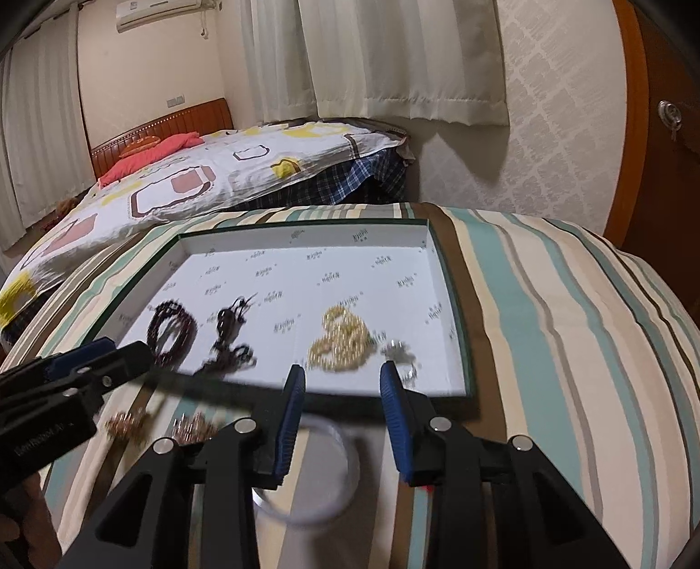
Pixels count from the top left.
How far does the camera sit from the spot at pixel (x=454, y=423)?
approximately 74 mm
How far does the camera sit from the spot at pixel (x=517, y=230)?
approximately 337 mm
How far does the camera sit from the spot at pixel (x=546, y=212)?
approximately 636 mm
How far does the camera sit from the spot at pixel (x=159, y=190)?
approximately 631 mm
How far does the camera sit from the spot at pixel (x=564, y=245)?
approximately 302 mm
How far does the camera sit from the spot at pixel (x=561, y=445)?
approximately 120 mm
